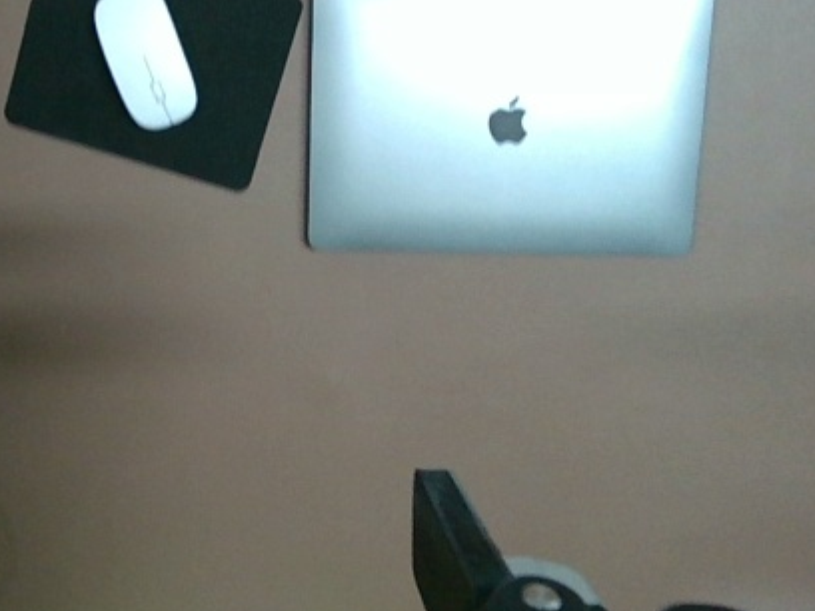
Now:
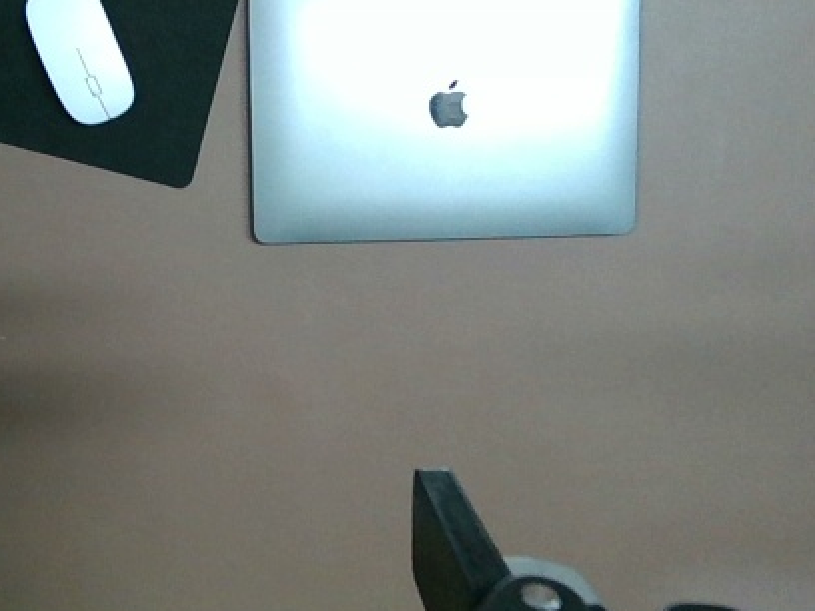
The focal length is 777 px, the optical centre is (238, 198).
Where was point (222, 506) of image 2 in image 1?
[266, 496]
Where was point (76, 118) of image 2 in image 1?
[140, 123]
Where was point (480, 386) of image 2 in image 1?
[523, 396]
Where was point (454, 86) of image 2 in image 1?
[514, 104]
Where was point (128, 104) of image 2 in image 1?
[191, 111]
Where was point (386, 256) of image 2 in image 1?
[437, 267]
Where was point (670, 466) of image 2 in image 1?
[710, 484]
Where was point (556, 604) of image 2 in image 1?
on the gripper
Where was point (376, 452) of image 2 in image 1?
[417, 454]
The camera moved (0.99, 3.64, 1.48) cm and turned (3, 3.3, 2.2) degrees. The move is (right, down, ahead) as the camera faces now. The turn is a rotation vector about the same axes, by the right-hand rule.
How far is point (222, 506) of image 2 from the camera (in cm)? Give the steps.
Same point in image 1: (266, 496)
Lens distortion: small
With the camera's turn undone = (266, 496) rotated by (-3, -3.3, -2.2) degrees = (234, 543)
Disparity in y = 543 − 506 = 37 px
Pixels from centre = 543 − 198 = 345 px
Depth = (focal length × move down − pixels from centre × move ahead) ÷ disparity = (777 × 3.64 − 345 × 1.48) ÷ 37 = (2828.28 − 510.6) ÷ 37 = 2317.68 ÷ 37 = 62.6 cm
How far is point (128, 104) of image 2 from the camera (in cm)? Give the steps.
Same point in image 1: (191, 111)
Lens distortion: small
With the camera's turn undone = (191, 111) rotated by (-3, -3.3, -2.2) degrees = (144, 154)
Disparity in y = 154 − 104 = 50 px
Pixels from centre = 154 − 198 = -44 px
Depth = (focal length × move down − pixels from centre × move ahead) ÷ disparity = (777 × 3.64 − (-44) × 1.48) ÷ 50 = (2828.28 − (-65.12)) ÷ 50 = 2893.4 ÷ 50 = 57.9 cm
